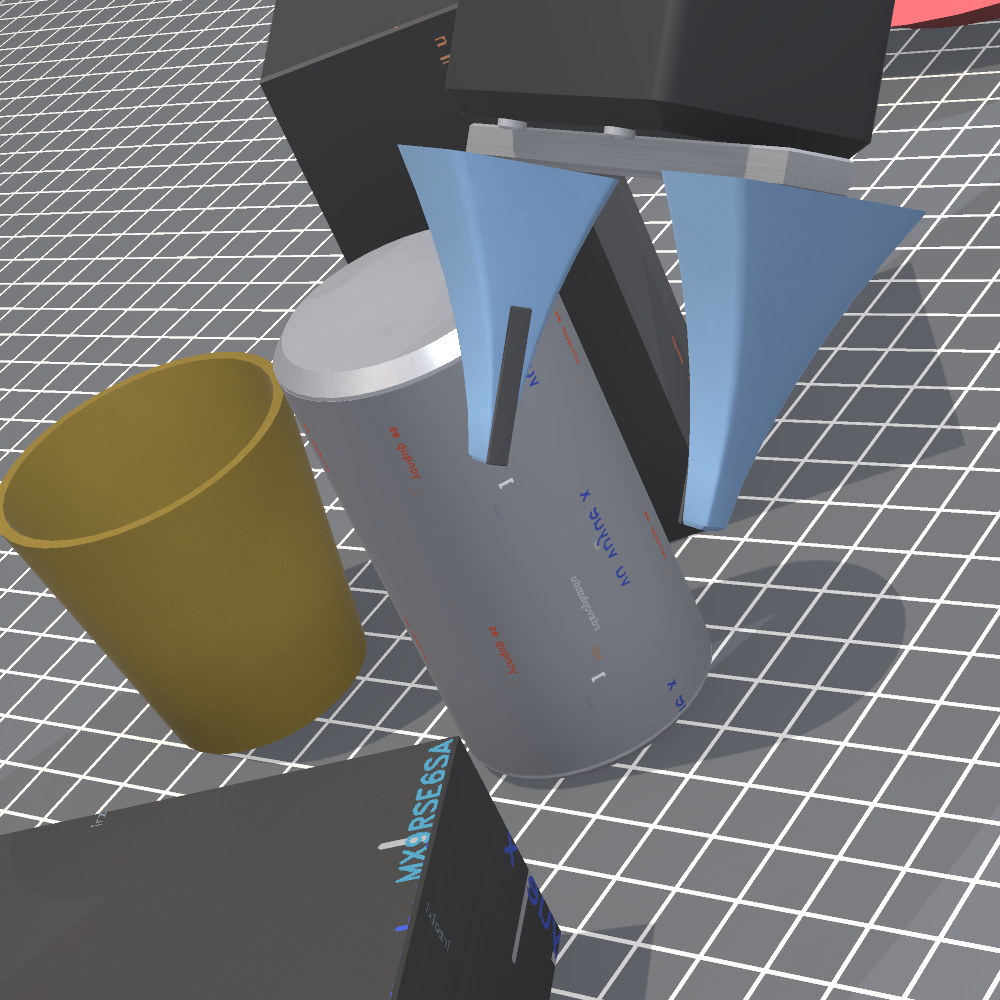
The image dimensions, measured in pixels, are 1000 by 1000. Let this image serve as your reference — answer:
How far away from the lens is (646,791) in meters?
0.598

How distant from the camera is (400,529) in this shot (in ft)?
1.886

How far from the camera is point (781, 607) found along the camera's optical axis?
63.6 centimetres

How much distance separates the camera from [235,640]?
652mm

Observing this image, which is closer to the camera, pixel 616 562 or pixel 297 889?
pixel 297 889

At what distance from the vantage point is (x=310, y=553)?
0.661m

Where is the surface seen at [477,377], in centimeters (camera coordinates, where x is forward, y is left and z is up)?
(45.9, 0.4, 2.2)

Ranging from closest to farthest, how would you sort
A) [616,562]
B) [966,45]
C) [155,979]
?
[155,979]
[616,562]
[966,45]

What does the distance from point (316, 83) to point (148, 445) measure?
135 mm

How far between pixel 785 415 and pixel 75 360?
319 millimetres

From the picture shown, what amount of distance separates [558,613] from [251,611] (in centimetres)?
10.1

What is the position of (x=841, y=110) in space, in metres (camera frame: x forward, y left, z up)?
(0.401, -0.054, 0.061)

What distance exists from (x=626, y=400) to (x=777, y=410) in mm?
262

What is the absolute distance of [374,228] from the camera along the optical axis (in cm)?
62.8

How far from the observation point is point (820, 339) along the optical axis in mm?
391

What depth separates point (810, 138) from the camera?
0.400 meters

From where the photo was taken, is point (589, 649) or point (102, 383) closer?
point (589, 649)

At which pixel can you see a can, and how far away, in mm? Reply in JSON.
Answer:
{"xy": [495, 553], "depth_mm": 573}
